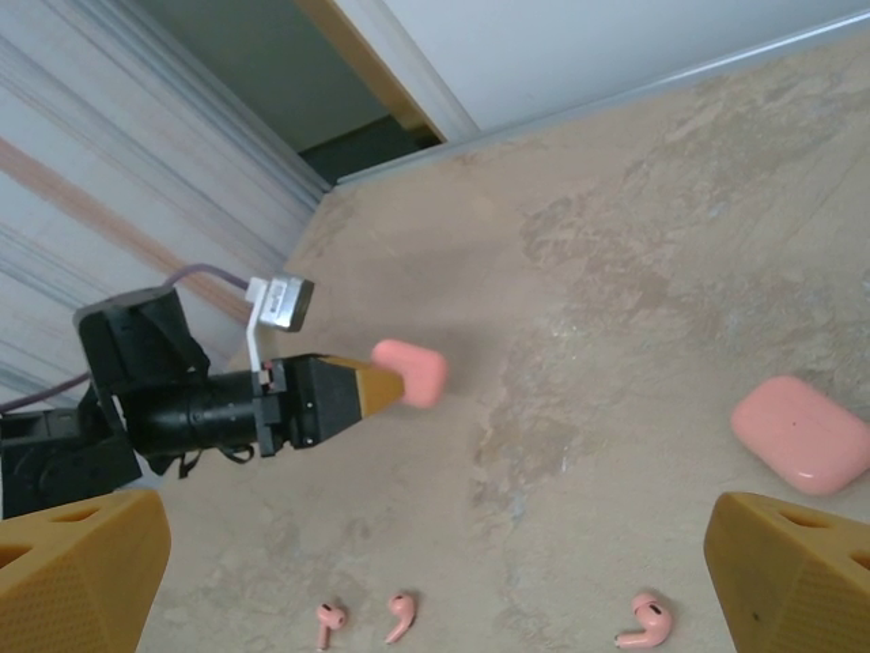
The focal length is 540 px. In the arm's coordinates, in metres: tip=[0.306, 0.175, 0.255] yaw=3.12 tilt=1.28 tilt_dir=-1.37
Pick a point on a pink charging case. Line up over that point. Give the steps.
Pink charging case: at (810, 441)
Going straight down, the gripper lands: below the image
Gap right in the image ≈ 0.065 m
Gap up in the image ≈ 0.095 m
Image right, in the arm's axes = (cos(yaw), sin(yaw)) = (cos(3.12), sin(3.12)) = (-1.000, 0.022)
Image up, in the arm's axes = (-sin(yaw), cos(yaw)) = (-0.022, -1.000)
Move = gap right · image right + gap up · image up = 0.065 · (-1.000, 0.022) + 0.095 · (-0.022, -1.000) = (-0.067, -0.094) m
New position = tip + move = (0.306, 0.175) + (-0.067, -0.094) = (0.239, 0.081) m
Length of the move = √((-0.067)² + (-0.094)²) = 0.115 m
Lined up to begin with (within 0.02 m)? 0.115 ≥ 0.02, so no
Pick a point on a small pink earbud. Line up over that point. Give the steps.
Small pink earbud: at (654, 618)
Going straight down, the gripper lands: below the image
Gap right in the image ≈ -0.034 m
Gap up in the image ≈ 0.034 m
Image right, in the arm's axes = (cos(yaw), sin(yaw)) = (cos(3.12), sin(3.12)) = (-1.000, 0.022)
Image up, in the arm's axes = (-sin(yaw), cos(yaw)) = (-0.022, -1.000)
Move = gap right · image right + gap up · image up = -0.034 · (-1.000, 0.022) + 0.034 · (-0.022, -1.000) = (0.033, -0.035) m
New position = tip + move = (0.306, 0.175) + (0.033, -0.035) = (0.339, 0.140) m
Length of the move = √(0.033² + (-0.035)²) = 0.048 m
Lined up to begin with (within 0.02 m)? 0.048 ≥ 0.02, so no
